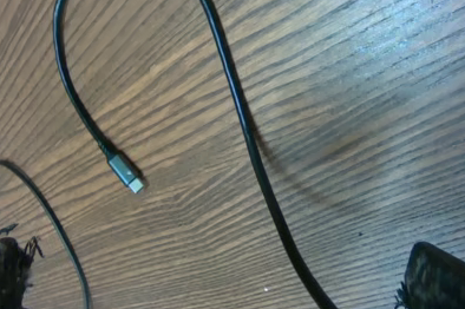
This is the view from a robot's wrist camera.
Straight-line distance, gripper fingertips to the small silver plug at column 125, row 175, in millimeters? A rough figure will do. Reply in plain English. Measured from the fingertips, the small silver plug at column 125, row 175 is 164 mm away.
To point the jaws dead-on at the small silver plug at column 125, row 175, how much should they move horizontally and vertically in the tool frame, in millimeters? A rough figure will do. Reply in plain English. To line the gripper up with the small silver plug at column 125, row 175 in its own frame, it should move 63 mm to the left and 64 mm down.
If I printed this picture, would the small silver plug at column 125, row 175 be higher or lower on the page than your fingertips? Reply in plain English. The small silver plug at column 125, row 175 is higher in the picture.
